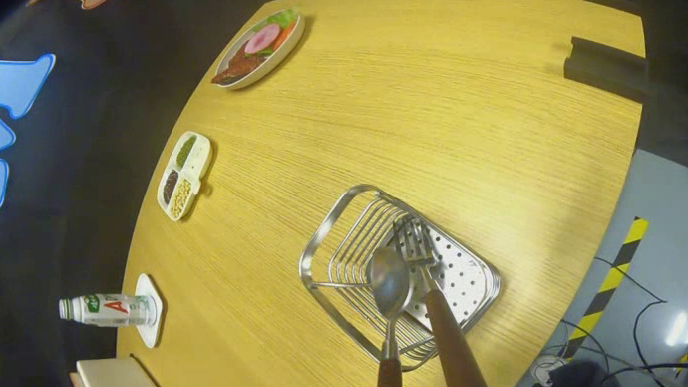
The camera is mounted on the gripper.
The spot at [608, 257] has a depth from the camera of 609mm.
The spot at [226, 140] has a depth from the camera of 528mm.
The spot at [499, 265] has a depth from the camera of 208mm.
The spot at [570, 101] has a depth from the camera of 215mm.
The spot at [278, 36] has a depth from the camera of 518mm.
